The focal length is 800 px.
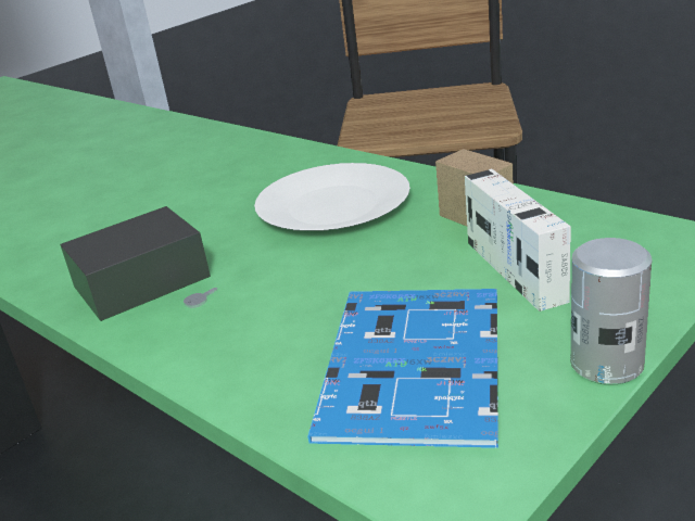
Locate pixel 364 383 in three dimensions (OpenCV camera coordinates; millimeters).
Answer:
(16, 118, 771)

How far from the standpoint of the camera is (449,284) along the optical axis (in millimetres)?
927

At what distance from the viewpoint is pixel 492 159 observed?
1027 mm

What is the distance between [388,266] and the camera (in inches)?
38.62

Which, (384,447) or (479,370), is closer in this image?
(384,447)

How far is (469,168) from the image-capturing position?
3.309ft

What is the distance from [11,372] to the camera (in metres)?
1.762

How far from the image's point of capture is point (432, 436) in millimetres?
695

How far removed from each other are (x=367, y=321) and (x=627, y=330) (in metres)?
0.272

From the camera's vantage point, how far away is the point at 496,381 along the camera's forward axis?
750mm

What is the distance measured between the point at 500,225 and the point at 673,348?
0.731ft

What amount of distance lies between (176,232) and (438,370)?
39.2 cm

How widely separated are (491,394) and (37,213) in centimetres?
84.4

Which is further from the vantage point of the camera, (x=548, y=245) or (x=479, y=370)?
(x=548, y=245)

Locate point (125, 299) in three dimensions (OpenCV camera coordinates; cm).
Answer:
(-26.7, 4.6, 95.6)

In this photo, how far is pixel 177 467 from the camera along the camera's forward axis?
1.691 m

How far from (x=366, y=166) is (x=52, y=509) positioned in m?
0.995

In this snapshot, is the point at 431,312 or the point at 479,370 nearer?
the point at 479,370

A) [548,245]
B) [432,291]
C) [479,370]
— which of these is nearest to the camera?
[479,370]

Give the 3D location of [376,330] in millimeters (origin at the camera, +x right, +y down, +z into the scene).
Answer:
(30, 74, 847)

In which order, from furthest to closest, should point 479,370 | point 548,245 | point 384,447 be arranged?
1. point 548,245
2. point 479,370
3. point 384,447

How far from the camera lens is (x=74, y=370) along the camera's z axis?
205.4 centimetres

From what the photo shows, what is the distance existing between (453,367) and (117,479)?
1136 mm
